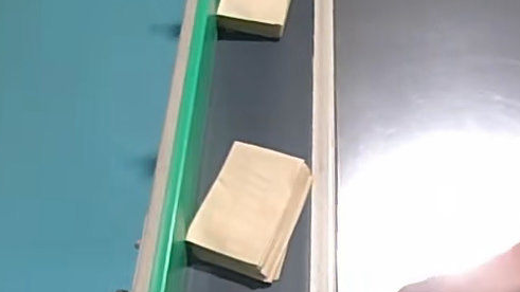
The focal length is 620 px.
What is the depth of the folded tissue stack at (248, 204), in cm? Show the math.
Opposite edges: (271, 150), (227, 270)
Actual size ≈ 10.8 cm
Size in pixels = √((271 − 227)² + (270 − 150)²) = 128 px
Depth = focal length × actual size / size in pixels = 620 × 10.8 / 128 = 52.3 cm
